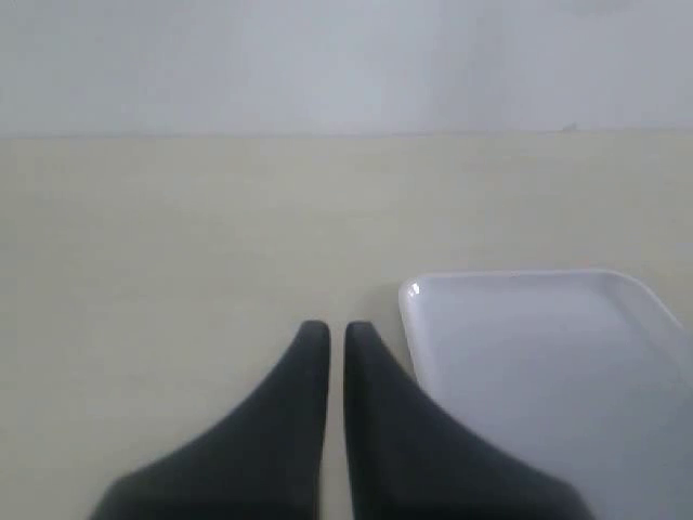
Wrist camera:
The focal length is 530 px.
At which pixel can you see the white tray, and how far away, in centimetres? (540, 358), 35.0cm
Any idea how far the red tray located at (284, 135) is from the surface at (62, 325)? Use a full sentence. There isn't a red tray in this view.
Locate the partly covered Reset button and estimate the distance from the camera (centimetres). No partly covered Reset button in view, so I can't say.
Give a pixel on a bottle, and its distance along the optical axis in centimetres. No bottle in view, so I can't say.
Distance between the surface at (654, 143) and the surface at (638, 368) please
Use a full sentence. The straight-line distance between the surface at (654, 143) and the surface at (638, 368) is 39.8cm.
